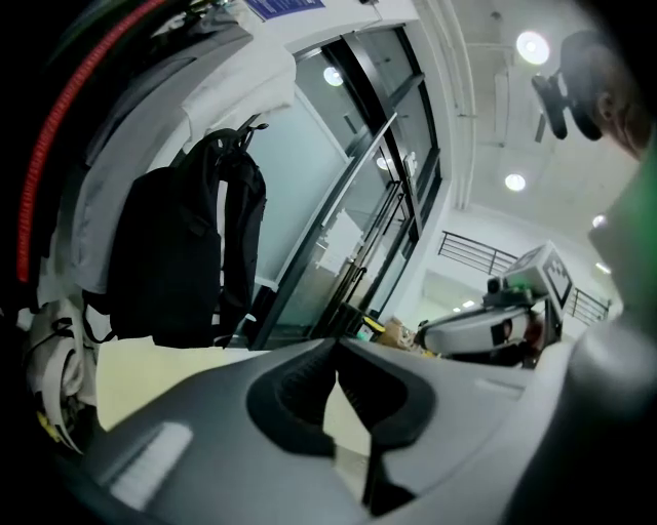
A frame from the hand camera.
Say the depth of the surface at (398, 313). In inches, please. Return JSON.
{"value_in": 123.1}
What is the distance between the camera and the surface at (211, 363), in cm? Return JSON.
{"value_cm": 17.1}
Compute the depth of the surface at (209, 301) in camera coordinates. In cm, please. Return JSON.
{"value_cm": 24.4}
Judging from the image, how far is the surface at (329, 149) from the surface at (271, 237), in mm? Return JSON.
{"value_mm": 816}
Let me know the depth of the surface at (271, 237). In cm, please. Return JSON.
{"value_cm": 102.0}
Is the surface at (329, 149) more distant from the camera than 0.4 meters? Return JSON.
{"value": true}
